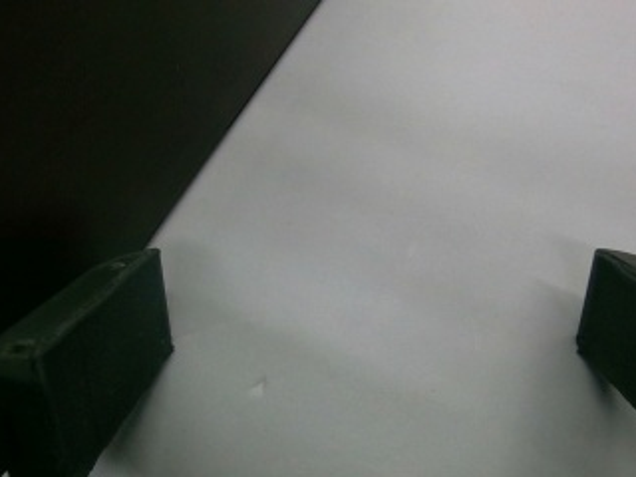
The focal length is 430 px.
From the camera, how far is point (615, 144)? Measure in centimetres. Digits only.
13.4
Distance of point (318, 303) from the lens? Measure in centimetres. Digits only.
12.1
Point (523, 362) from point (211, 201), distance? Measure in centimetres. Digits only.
10.1
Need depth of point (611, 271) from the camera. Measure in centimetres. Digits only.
8.1
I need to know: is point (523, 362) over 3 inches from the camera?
Yes
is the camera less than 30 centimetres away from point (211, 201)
Yes
